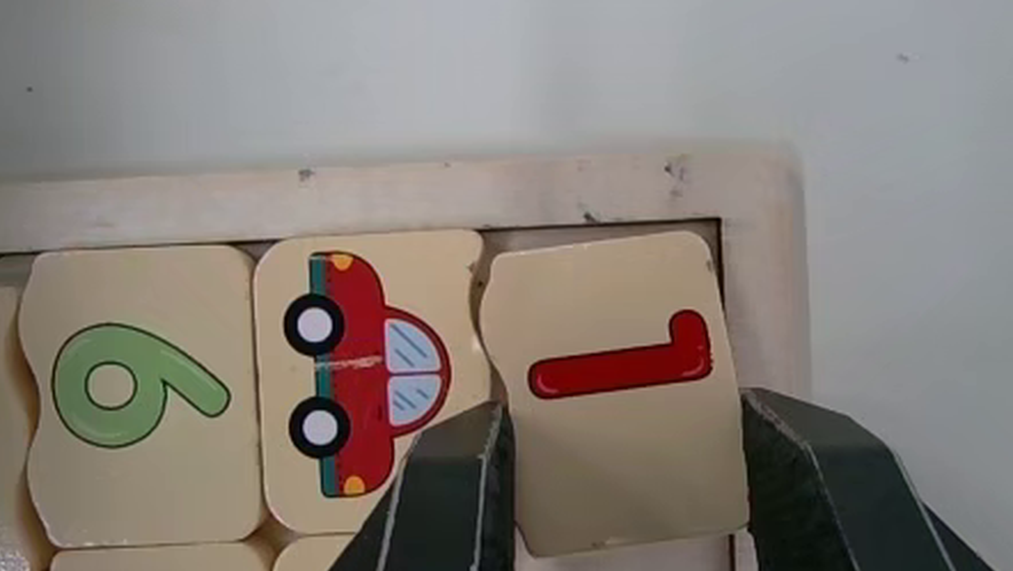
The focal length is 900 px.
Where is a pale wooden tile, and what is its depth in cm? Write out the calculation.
Location: (136, 333)
Opposite edges: (134, 251), (148, 545)
Size in pixels = √((148 − 134)² + (545 − 251)²) = 294 px
Actual size ≈ 3.6 cm
Distance = focal length × actual size ÷ size in pixels = 900 × 3.6 ÷ 294 = 11.0 cm
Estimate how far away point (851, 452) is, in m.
0.08
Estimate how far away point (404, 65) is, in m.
0.11
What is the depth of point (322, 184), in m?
0.11
